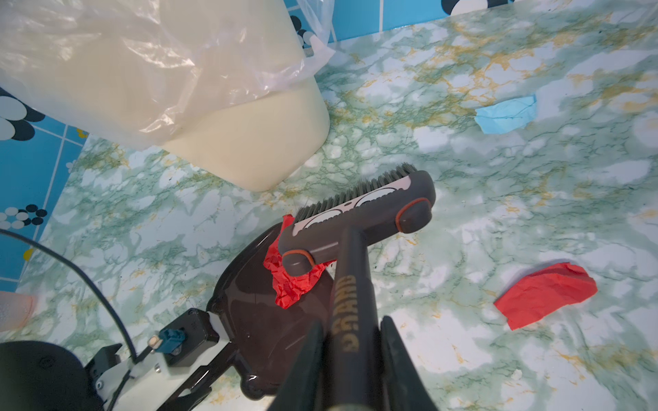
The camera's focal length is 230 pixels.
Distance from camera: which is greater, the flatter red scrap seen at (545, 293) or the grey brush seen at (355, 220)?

The flatter red scrap.

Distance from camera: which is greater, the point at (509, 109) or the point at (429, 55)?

The point at (429, 55).

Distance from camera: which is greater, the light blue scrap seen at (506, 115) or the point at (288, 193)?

The point at (288, 193).

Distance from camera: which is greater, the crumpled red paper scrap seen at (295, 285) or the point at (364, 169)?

The point at (364, 169).

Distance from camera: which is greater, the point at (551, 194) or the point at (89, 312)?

The point at (89, 312).

